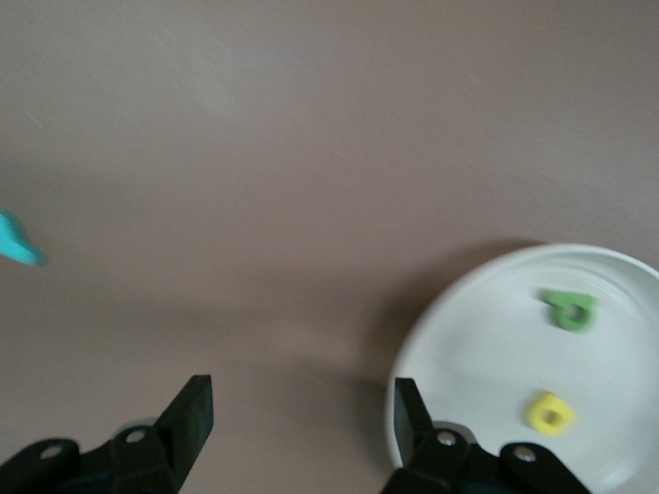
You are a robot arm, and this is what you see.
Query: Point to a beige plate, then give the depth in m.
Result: [463, 355], 0.250 m
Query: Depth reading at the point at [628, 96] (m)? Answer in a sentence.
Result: The distance from the camera to the point at [628, 96] is 0.235 m.
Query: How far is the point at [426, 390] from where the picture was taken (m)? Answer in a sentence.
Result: The range from the camera to the point at [426, 390] is 0.251 m.
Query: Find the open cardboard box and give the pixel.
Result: The camera can't see the open cardboard box from here.
